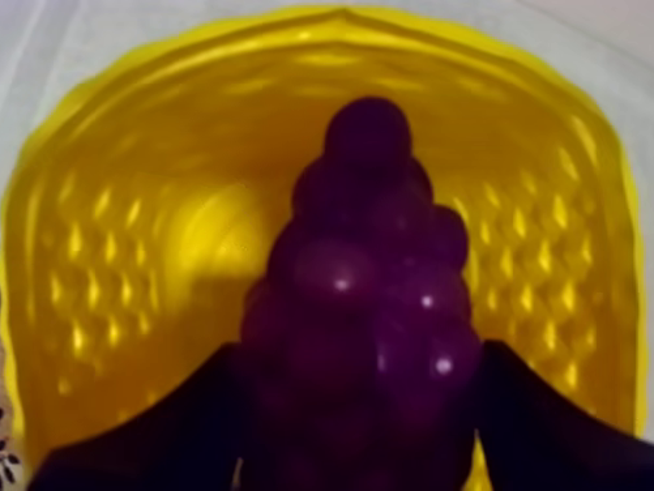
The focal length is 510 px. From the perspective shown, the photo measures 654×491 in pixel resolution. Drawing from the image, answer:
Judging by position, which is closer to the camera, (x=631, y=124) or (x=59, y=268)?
(x=59, y=268)

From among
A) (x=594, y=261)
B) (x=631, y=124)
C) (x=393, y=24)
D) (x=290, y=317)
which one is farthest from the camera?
(x=631, y=124)

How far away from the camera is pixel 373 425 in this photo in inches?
3.86

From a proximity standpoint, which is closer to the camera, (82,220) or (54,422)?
(54,422)

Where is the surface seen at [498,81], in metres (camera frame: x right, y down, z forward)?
(0.052, -0.051, 0.144)

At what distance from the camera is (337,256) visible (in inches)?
4.00

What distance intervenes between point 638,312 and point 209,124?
15.2 centimetres

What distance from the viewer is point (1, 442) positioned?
192 mm

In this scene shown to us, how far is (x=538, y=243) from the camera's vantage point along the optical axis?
0.18 meters

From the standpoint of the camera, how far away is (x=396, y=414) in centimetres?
9.8

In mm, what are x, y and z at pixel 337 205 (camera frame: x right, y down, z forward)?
(2, -8, 108)

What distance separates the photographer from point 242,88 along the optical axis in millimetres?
153

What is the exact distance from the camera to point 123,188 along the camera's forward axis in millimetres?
164

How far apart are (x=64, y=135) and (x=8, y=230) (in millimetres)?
28

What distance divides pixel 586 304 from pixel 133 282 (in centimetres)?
16.2

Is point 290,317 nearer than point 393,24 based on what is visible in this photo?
Yes

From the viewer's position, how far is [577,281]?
15.8 cm

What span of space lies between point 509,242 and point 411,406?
0.11 meters

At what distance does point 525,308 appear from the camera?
18.5cm

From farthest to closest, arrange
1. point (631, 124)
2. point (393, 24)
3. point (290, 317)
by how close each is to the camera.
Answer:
point (631, 124) → point (393, 24) → point (290, 317)

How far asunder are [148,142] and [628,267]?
0.16 metres

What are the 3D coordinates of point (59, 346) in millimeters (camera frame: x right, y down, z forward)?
(-78, 29, 130)
